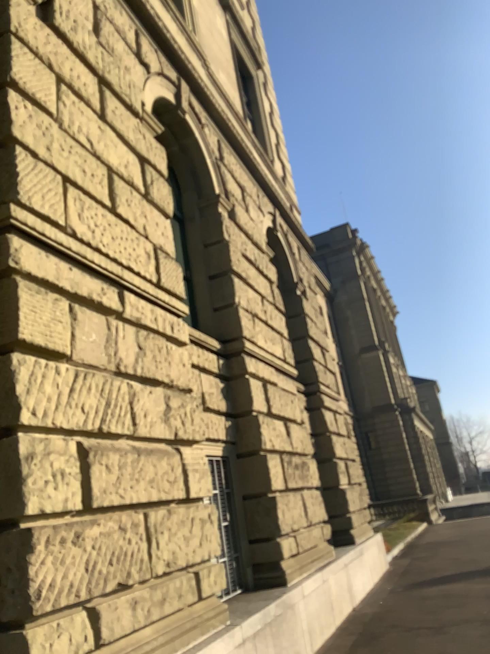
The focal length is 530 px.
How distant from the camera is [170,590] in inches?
159

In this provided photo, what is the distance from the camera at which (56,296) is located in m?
3.73

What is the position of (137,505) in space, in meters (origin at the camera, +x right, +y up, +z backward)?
(-0.78, -1.37, -3.95)

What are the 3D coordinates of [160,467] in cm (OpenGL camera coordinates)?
(-68, -121, -438)

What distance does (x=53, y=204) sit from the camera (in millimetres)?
3984

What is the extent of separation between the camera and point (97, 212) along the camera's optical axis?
4.57 m

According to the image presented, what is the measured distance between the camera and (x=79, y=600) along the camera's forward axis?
3117mm

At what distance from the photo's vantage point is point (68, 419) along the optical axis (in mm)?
3502

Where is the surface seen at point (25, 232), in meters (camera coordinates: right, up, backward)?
(-1.46, 0.59, -3.58)

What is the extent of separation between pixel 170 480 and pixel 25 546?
5.47 ft

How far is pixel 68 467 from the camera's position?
3.37 metres

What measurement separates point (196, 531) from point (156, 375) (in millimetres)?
1409

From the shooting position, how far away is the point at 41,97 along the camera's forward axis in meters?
4.31

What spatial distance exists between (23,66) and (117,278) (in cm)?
179

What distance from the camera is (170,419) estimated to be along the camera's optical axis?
15.6 ft
